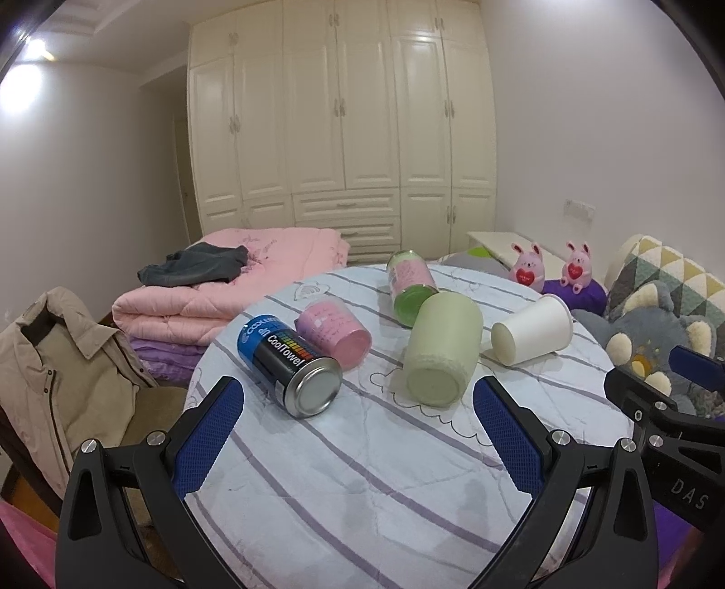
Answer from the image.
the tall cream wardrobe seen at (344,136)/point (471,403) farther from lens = the tall cream wardrobe seen at (344,136)
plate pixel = not in frame
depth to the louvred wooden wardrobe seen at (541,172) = not in this picture
